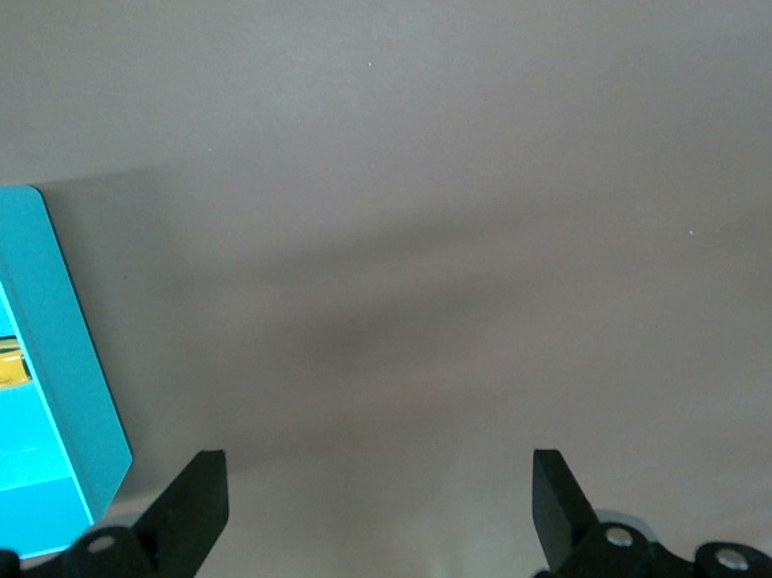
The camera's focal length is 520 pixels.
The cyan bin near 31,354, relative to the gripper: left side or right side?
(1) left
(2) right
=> 1
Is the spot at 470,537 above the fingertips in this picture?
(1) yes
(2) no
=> 2
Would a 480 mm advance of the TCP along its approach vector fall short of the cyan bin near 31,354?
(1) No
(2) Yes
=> 1
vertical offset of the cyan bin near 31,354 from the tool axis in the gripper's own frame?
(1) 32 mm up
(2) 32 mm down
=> 2
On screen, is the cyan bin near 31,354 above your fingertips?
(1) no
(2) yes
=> 2
